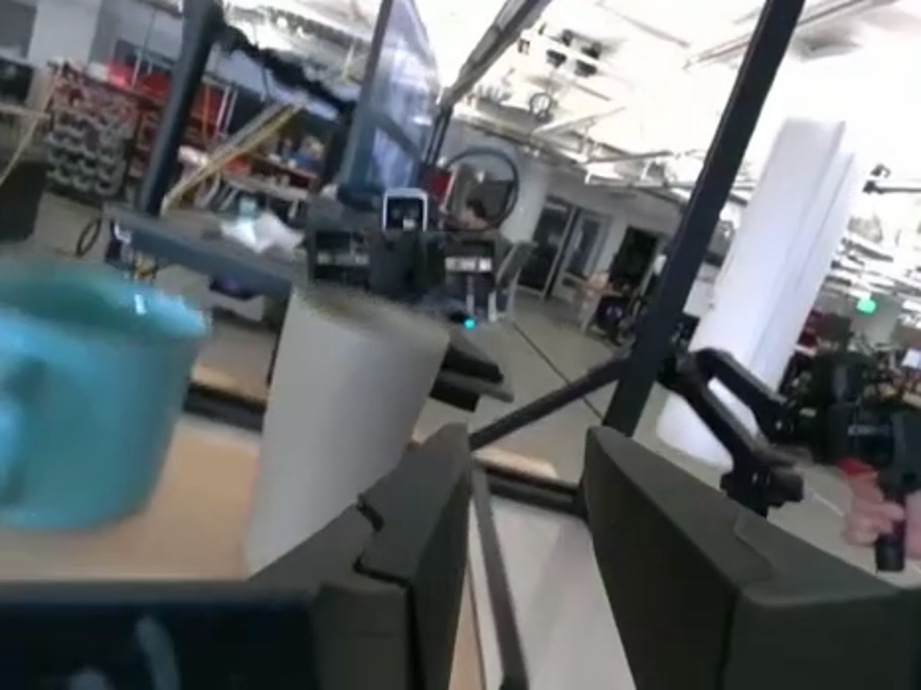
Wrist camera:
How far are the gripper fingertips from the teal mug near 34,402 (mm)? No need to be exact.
242 mm
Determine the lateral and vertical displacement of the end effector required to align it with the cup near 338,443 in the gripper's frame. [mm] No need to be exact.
Left: 72 mm, down: 91 mm
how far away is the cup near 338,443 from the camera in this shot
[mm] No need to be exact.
297 mm
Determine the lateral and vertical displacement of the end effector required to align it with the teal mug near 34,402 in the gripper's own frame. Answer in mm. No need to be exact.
Left: 190 mm, down: 57 mm
